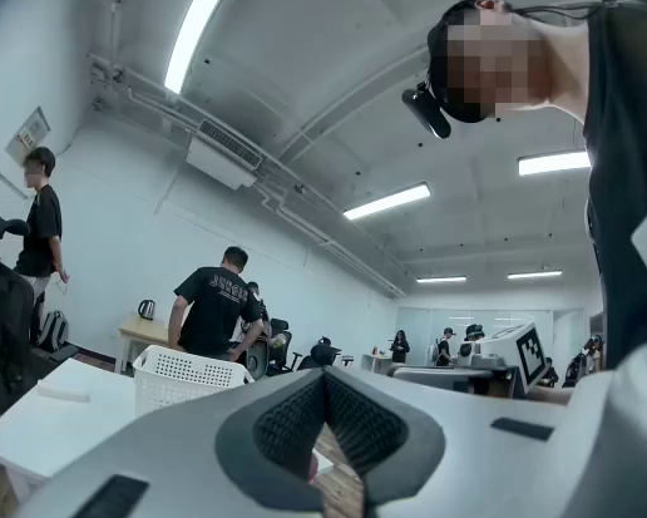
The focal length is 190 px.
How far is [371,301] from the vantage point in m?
5.317

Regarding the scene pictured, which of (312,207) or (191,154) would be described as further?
(312,207)

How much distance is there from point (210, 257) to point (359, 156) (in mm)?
2715

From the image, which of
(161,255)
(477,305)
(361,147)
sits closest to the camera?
(161,255)

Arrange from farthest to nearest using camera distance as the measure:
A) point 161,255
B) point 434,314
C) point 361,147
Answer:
point 434,314
point 361,147
point 161,255

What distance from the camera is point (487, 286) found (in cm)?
423.1

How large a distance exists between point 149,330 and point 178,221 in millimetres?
1613

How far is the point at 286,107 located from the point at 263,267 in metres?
2.404

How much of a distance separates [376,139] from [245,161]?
1.787 meters

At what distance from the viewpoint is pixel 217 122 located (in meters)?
1.721

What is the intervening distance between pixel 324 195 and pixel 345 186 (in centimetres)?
51.8

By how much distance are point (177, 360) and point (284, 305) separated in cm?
285.3

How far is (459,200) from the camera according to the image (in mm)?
2946

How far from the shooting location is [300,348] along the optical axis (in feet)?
11.310

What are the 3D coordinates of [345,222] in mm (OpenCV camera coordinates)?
(490, -819, 4199)

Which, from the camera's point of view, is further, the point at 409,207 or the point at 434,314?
the point at 434,314

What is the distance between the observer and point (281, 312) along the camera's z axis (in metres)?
3.289

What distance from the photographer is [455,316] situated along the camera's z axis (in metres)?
4.511

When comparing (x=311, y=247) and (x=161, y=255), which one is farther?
(x=311, y=247)

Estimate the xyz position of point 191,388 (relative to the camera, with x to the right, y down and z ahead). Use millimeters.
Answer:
(-373, 356, 394)

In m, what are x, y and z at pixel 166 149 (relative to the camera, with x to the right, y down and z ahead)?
(-2.329, -1.677, 2.146)

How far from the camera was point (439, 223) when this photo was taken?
3.717 m

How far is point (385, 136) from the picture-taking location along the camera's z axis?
2.288 metres
